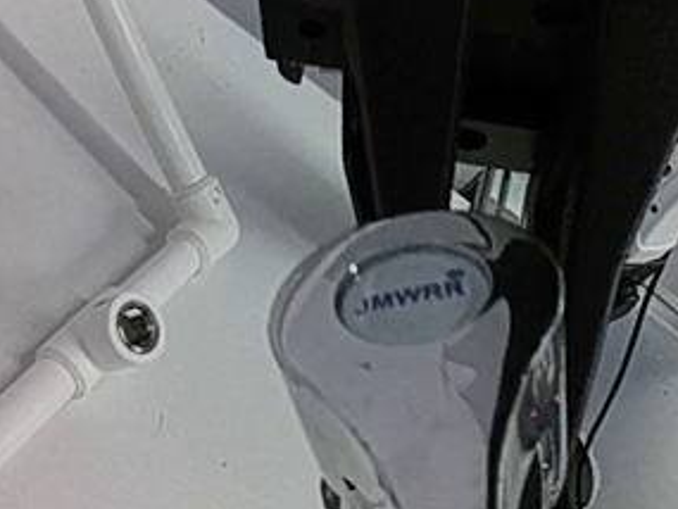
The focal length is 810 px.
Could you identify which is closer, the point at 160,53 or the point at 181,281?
the point at 181,281

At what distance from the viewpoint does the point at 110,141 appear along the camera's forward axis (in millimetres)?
539

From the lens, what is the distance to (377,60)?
126 mm

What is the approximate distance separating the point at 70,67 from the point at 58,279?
0.588 feet

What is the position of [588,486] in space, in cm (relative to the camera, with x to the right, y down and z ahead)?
(18.9, 18.4, 59.5)

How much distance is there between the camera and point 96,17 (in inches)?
18.59

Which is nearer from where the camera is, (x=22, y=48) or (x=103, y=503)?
(x=103, y=503)

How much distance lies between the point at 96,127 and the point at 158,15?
0.516 ft

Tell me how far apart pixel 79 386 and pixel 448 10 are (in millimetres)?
334

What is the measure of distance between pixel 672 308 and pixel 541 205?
2.389 ft

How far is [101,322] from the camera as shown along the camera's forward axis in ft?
1.30

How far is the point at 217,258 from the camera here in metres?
0.51

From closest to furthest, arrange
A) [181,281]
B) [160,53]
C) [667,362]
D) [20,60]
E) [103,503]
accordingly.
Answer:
[103,503], [181,281], [20,60], [160,53], [667,362]

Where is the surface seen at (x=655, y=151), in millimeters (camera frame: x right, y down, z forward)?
(51, -16, 122)

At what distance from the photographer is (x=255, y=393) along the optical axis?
495 millimetres

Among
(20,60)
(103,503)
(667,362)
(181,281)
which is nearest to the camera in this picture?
(103,503)

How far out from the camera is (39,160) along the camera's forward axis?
0.49 m

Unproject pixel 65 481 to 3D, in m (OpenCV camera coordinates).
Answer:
(-0.140, 0.117, 0.390)

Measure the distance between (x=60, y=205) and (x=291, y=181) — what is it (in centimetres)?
20.0

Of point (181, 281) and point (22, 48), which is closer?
point (181, 281)

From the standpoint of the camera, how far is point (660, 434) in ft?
2.25

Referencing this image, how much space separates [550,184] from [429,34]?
0.143 ft

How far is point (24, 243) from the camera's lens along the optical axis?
1.494ft
